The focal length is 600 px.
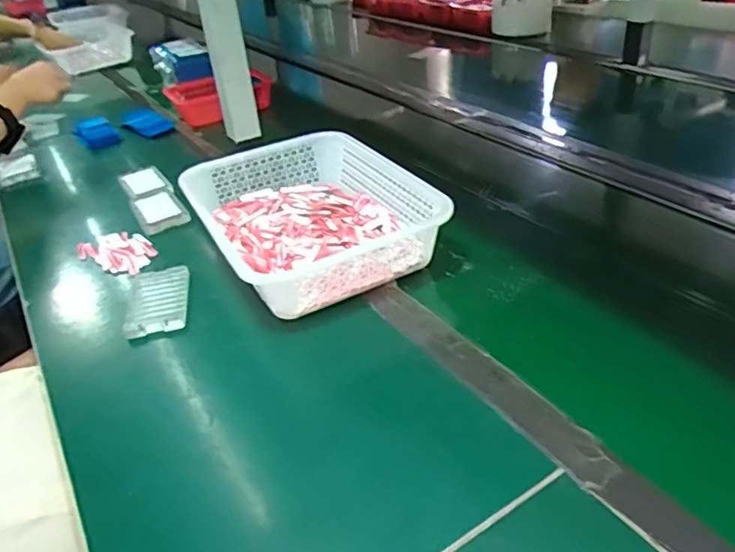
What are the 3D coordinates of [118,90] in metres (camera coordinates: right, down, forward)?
(-0.772, -0.575, 1.859)

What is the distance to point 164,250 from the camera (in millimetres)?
862

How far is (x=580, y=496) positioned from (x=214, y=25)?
74.3 centimetres

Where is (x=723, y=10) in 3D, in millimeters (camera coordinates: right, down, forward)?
(1025, -766, 1728)

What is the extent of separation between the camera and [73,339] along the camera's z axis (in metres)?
0.70

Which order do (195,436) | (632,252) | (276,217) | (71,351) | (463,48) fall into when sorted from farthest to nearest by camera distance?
(463,48) → (276,217) → (632,252) → (71,351) → (195,436)

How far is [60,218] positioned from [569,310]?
3.163 ft

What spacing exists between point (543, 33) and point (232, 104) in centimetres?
115.1

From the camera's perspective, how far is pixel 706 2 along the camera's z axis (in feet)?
5.62

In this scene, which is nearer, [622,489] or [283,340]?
[622,489]

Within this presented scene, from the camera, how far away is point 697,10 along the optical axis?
1726 mm

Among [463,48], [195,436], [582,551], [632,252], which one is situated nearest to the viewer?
[582,551]

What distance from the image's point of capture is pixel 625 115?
1396 mm

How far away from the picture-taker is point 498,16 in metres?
1.72

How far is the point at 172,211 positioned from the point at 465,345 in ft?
1.85

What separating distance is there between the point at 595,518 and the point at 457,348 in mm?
223

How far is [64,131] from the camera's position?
146.0 cm

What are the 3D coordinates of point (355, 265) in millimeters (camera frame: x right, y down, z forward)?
(-13, -11, 679)

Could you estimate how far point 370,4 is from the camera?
219.5cm

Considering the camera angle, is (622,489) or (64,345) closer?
(622,489)

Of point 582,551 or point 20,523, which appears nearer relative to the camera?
point 582,551

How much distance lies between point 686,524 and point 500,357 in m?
0.23

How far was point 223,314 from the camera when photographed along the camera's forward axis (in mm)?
722
